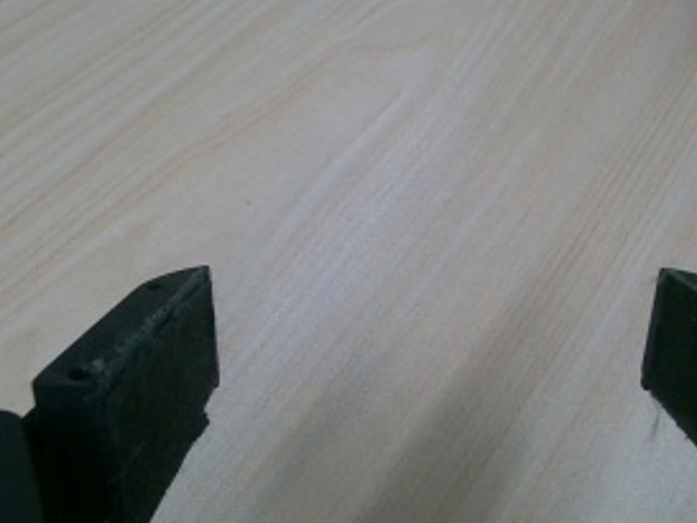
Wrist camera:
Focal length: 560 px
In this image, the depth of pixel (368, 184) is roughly 16.4 centimeters.
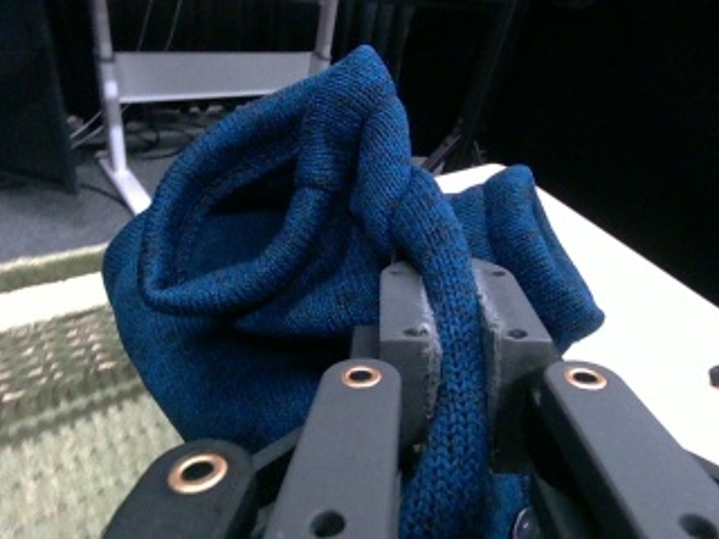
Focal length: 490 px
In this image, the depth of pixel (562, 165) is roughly 160.4 centimeters.
